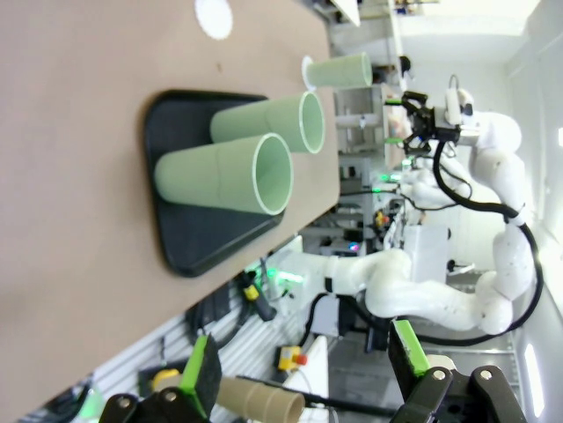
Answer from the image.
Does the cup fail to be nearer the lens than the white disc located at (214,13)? no
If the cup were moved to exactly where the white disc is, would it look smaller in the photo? yes
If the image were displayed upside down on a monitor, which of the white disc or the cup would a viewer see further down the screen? the white disc
